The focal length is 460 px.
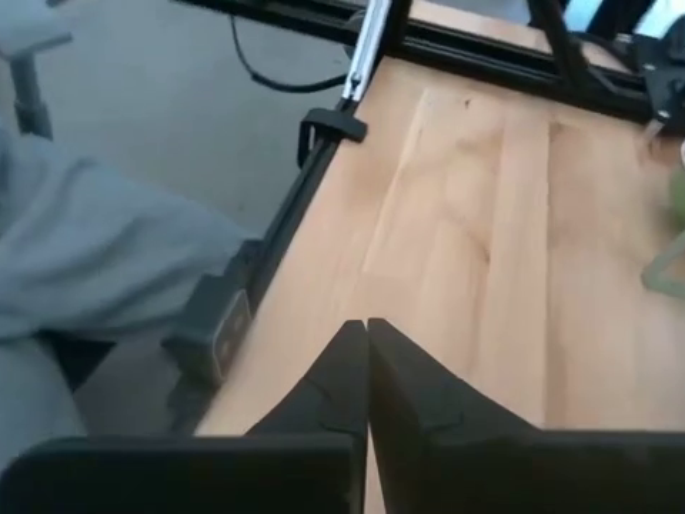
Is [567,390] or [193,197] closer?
[567,390]

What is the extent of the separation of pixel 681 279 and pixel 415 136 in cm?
25.7

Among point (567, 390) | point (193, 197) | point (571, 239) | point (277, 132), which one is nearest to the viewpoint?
point (567, 390)

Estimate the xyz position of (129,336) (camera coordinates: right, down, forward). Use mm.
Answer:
(-272, 101, 574)

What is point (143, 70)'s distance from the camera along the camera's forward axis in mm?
1963

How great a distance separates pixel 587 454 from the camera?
37 millimetres

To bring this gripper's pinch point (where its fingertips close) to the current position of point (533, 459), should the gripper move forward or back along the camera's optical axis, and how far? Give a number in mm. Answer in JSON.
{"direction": "back", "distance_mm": 70}

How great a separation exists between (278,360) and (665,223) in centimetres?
37.4

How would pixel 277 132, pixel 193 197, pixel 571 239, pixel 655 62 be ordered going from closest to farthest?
pixel 571 239
pixel 655 62
pixel 193 197
pixel 277 132

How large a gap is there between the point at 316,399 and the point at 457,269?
0.307 meters

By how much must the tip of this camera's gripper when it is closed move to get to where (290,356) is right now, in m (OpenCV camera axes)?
(-0.039, 0.044, 0.183)

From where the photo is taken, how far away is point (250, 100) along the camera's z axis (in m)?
1.913

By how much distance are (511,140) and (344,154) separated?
17.9 centimetres

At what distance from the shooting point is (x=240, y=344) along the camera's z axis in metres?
0.292

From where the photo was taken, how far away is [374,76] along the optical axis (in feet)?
1.713

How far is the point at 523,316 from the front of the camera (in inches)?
13.35

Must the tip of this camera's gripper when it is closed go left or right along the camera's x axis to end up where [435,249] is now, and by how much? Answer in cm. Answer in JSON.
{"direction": "right", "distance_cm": 6.8}

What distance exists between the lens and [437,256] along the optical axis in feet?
1.196

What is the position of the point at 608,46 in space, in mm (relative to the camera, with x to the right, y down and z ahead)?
(357, -283, 633)

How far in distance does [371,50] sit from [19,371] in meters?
0.504

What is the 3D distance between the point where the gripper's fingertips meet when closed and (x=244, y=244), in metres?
0.201

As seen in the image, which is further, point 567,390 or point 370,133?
point 370,133

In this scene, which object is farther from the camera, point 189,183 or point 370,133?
point 189,183

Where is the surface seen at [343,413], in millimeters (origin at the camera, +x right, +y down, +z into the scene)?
(0, 21, 63)

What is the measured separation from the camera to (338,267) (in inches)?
13.52

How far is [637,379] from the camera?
0.319 meters

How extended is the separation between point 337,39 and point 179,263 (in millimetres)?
333
